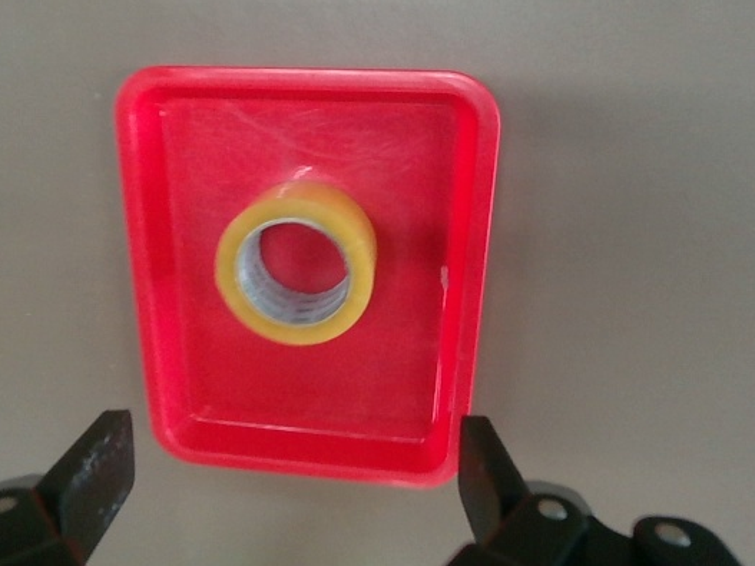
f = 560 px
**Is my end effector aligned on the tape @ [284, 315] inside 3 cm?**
nope

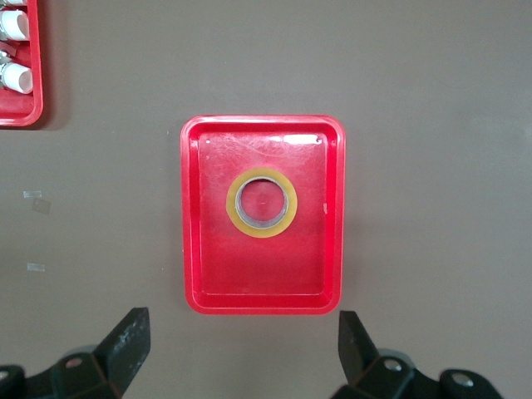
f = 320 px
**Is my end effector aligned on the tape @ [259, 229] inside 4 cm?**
yep

